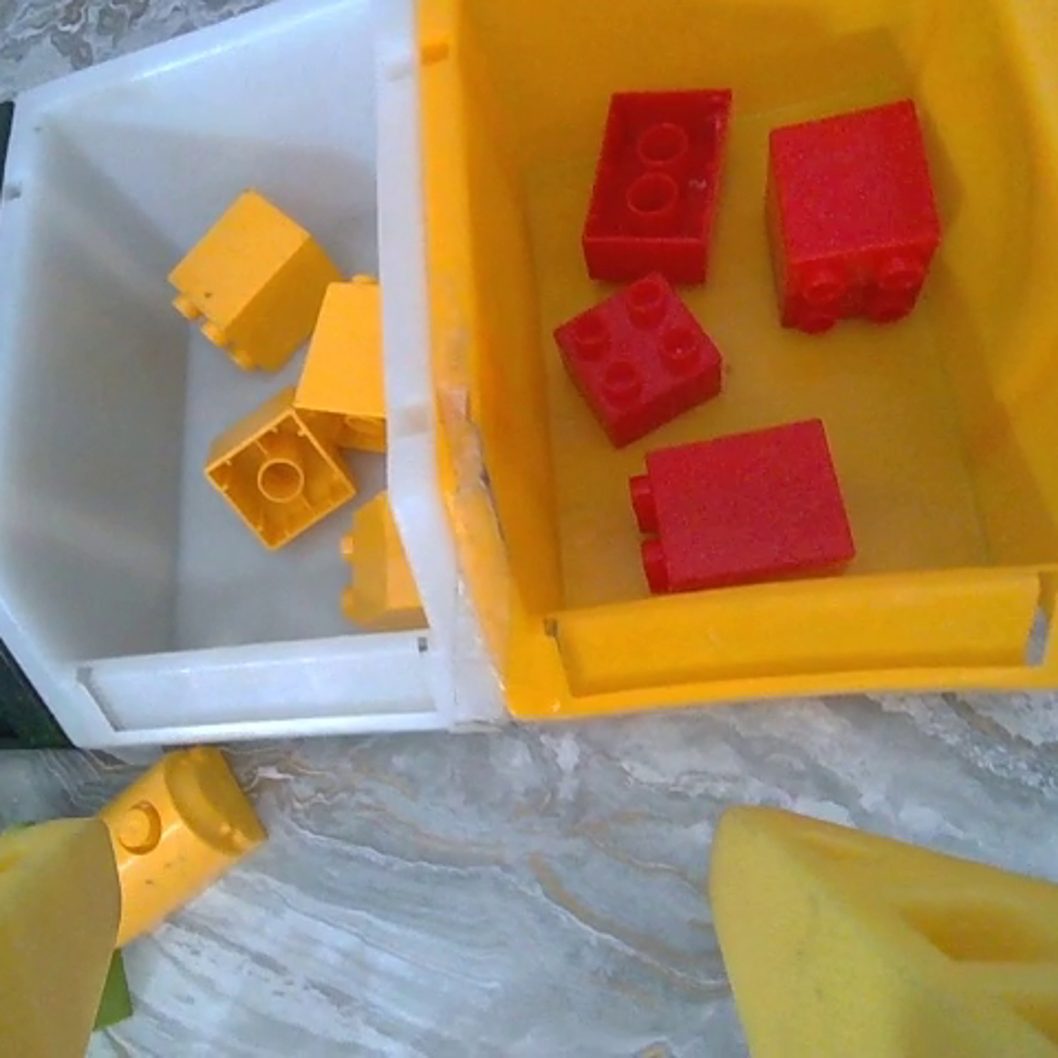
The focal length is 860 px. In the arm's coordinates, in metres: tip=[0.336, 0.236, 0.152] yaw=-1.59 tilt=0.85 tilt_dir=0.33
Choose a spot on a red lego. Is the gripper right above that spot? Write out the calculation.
Red lego: pixel (854, 221)
Spot straight below the gripper: (613, 840)
Offset right in the image ≈ 0.074 m
Offset up in the image ≈ 0.133 m
Image right, in the arm's axes = (cos(yaw), sin(yaw)) = (cos(-1.59), sin(-1.59)) = (-0.019, -1.000)
Image up, in the arm's axes = (-sin(yaw), cos(yaw)) = (1.000, -0.019)
Move = offset right × image right + offset up × image up = 0.074 × (-0.019, -1.000) + 0.133 × (1.000, -0.019) = (0.132, -0.077) m
Goal = tip + move = (0.336, 0.236) + (0.132, -0.077) = (0.468, 0.159) m
Length of the move = √(0.132² + (-0.077)²) = 0.153 m
Lined up (within 0.02 m)? 0.153 ≥ 0.02, so no
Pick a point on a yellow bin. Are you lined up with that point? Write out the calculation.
Yellow bin: pixel (962, 413)
Spot straight below the gripper: (613, 840)
Offset right in the image ≈ 0.092 m
Offset up in the image ≈ 0.094 m
Image right, in the arm's axes = (cos(yaw), sin(yaw)) = (cos(-1.59), sin(-1.59)) = (-0.019, -1.000)
Image up, in the arm's axes = (-sin(yaw), cos(yaw)) = (1.000, -0.019)
Move = offset right × image right + offset up × image up = 0.092 × (-0.019, -1.000) + 0.094 × (1.000, -0.019) = (0.092, -0.094) m
Goal = tip + move = (0.336, 0.236) + (0.092, -0.094) = (0.428, 0.142) m
Length of the move = √(0.092² + (-0.094)²) = 0.132 m
Lined up (within 0.02 m)? 0.132 ≥ 0.02, so no
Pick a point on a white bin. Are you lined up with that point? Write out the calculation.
White bin: pixel (124, 585)
Spot straight below the gripper: (613, 840)
Offset right in the image ≈ -0.125 m
Offset up in the image ≈ 0.072 m
Image right, in the arm's axes = (cos(yaw), sin(yaw)) = (cos(-1.59), sin(-1.59)) = (-0.019, -1.000)
Image up, in the arm's axes = (-sin(yaw), cos(yaw)) = (1.000, -0.019)
Move = offset right × image right + offset up × image up = -0.125 × (-0.019, -1.000) + 0.072 × (1.000, -0.019) = (0.074, 0.124) m
Goal = tip + move = (0.336, 0.236) + (0.074, 0.124) = (0.410, 0.360) m
Length of the move = √(0.074² + 0.124²) = 0.144 m
Lined up (within 0.02 m)? 0.144 ≥ 0.02, so no
